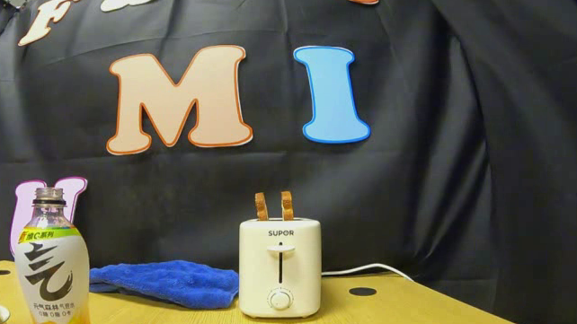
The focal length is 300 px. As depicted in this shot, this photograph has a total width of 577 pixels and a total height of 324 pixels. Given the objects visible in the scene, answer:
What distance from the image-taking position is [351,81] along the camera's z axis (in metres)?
0.850

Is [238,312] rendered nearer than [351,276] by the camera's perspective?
Yes

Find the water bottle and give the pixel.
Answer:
[51,281]

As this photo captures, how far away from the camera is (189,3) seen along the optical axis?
83.6 centimetres

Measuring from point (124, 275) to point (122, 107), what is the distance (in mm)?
531

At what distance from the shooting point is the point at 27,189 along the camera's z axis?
65.5 cm

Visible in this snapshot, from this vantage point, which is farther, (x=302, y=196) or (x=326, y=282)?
(x=302, y=196)

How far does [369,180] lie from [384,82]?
14.43 inches

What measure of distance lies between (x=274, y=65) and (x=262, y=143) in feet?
0.893

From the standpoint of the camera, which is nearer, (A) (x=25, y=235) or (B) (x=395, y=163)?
(A) (x=25, y=235)

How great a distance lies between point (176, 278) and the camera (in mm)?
479

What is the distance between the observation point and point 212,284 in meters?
0.493

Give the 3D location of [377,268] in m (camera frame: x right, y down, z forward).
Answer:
(0.253, 0.314, 0.713)

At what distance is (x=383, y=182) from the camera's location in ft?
2.576

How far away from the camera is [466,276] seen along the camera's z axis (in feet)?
2.547

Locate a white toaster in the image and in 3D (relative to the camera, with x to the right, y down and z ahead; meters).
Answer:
(280, 265), at (-0.007, 0.169, 0.396)

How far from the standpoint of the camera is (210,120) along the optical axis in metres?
0.753

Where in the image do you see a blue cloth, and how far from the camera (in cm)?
[164, 281], 46.0 cm

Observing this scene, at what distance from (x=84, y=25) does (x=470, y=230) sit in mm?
1604

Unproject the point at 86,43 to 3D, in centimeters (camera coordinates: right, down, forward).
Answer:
(-67.5, -53.1, 77.5)
